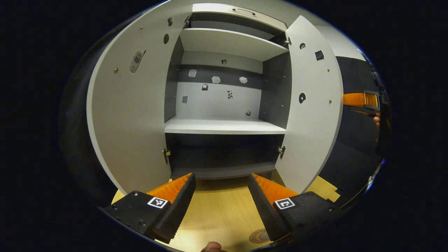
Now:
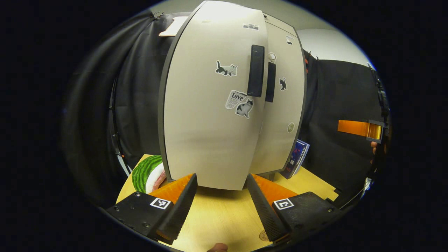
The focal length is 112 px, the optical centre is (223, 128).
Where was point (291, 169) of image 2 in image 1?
hidden
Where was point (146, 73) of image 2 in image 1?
hidden
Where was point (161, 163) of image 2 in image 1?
hidden
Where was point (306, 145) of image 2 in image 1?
hidden
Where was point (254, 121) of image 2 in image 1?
moved
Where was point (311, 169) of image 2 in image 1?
hidden
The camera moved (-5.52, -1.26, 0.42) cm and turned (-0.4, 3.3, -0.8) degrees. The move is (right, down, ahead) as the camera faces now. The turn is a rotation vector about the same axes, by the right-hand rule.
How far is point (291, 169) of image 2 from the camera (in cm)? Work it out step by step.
In image 1: hidden, so can't triangulate
Estimated depth ≈ 45.9 cm
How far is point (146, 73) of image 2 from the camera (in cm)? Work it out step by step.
In image 1: hidden, so can't triangulate
Estimated depth ≈ 44.5 cm
